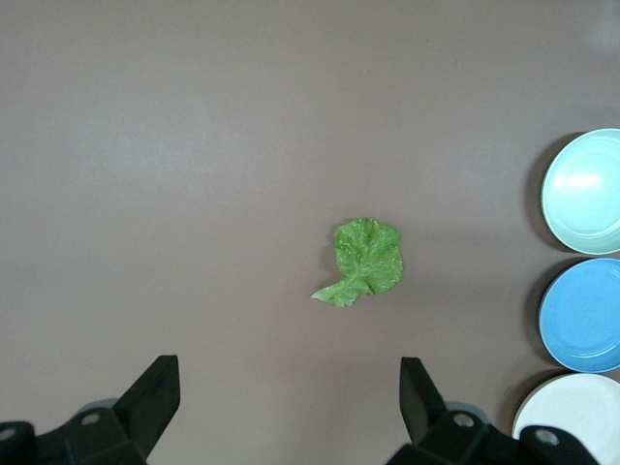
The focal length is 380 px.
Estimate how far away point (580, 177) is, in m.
0.60
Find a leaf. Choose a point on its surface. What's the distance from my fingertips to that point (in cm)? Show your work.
Where the fingertips would meet: at (289, 378), depth ≈ 16.4 cm
Leaf: at (369, 259), depth ≈ 60.2 cm
Forward = object depth - fingertip depth = 60.2 - 16.4 = 43.8 cm
Right of the fingertips ≈ 10.1 cm
Down from the fingertips ≈ -2.6 cm
Straight-line distance = √(forward² + right² + down²) = √(43.8² + 10.1² + (-2.6)²) = 45.0 cm
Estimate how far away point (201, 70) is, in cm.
56.9
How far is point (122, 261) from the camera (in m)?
0.60
